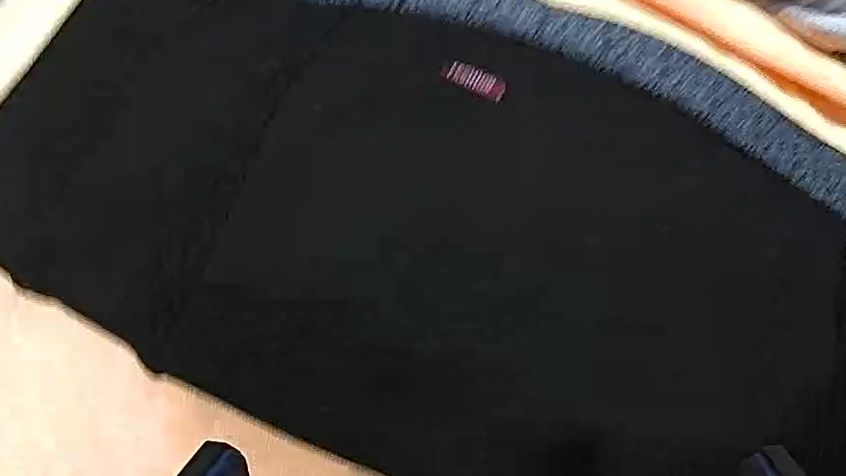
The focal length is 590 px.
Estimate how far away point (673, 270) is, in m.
0.21
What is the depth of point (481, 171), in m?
0.21
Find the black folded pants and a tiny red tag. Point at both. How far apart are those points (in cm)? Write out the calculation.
Black folded pants: pixel (486, 275), depth: about 20.1 cm
Tiny red tag: pixel (476, 85), depth: about 21.1 cm
Gap across the image: about 7.0 cm
Depth gap = 21.1 - 20.1 = 1.0 cm
Total distance = sqrt(gap across the image^2 + depth gap^2) = sqrt(7.0^2 + 1.0^2) = 7.1 cm
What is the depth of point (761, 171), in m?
0.23
